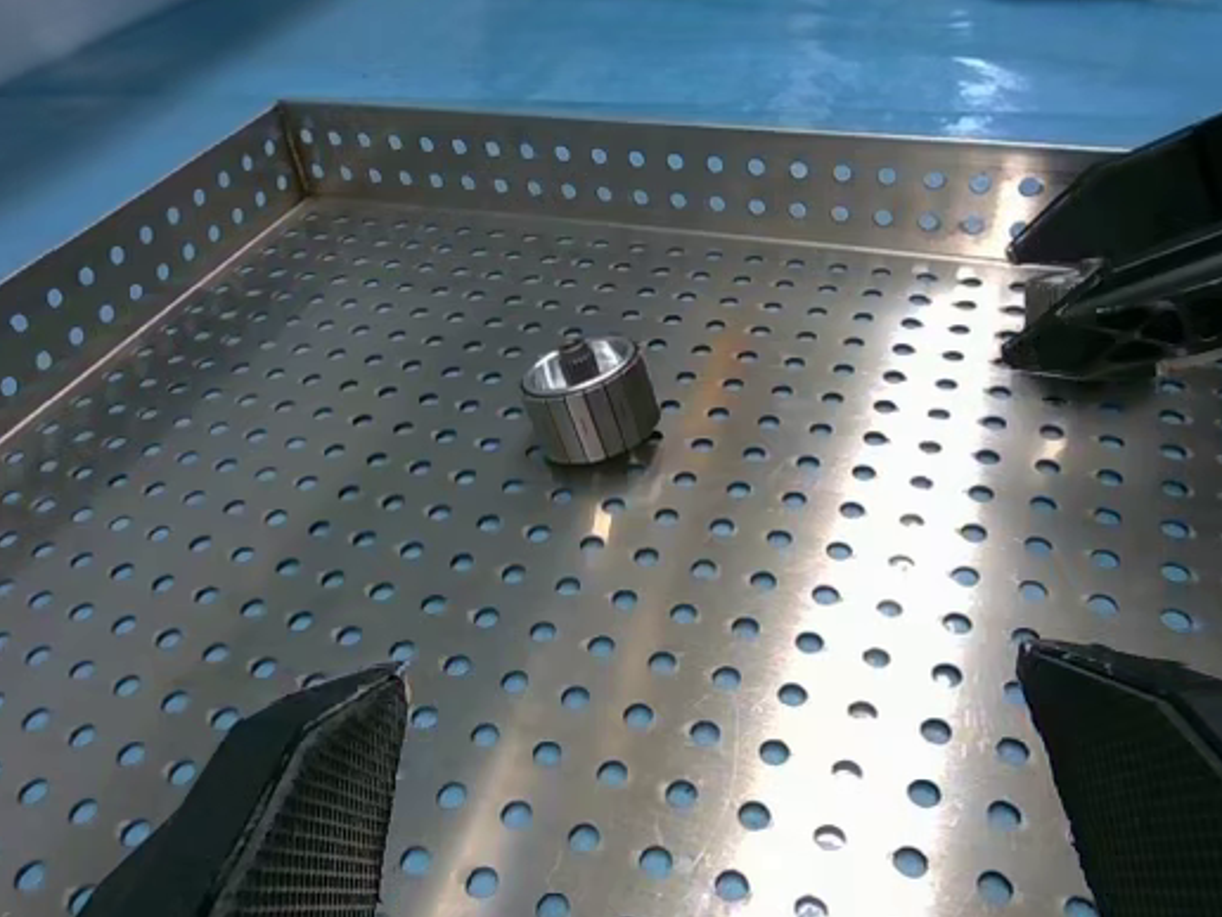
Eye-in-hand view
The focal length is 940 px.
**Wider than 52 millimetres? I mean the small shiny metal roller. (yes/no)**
No

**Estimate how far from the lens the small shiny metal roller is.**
Around 240 millimetres

